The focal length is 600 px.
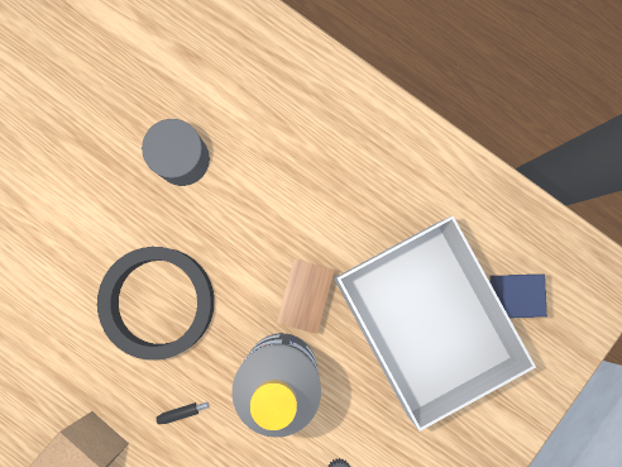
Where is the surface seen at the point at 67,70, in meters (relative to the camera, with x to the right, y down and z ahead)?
(-0.227, -0.152, 0.565)

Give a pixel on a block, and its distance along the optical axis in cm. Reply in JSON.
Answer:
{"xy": [305, 296], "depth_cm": 52.7}

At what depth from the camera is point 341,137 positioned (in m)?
0.565

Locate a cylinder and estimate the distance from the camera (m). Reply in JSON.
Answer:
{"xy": [176, 152], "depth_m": 0.513}

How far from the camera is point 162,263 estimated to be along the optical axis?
55.3 centimetres

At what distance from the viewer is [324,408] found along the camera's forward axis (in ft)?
1.791

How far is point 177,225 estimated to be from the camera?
0.556m

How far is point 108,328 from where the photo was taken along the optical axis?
524 mm

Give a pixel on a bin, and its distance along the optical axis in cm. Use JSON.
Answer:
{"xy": [434, 323], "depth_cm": 55.0}

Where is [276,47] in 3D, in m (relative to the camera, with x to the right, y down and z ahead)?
(-0.032, -0.174, 0.570)

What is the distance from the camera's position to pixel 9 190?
556mm

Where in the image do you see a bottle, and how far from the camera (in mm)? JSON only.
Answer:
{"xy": [277, 386], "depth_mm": 386}

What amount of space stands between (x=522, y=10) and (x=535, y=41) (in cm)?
7.6

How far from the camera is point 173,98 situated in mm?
565

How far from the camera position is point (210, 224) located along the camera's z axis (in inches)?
21.92

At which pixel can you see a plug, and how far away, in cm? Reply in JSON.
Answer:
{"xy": [181, 413], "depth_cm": 53.3}
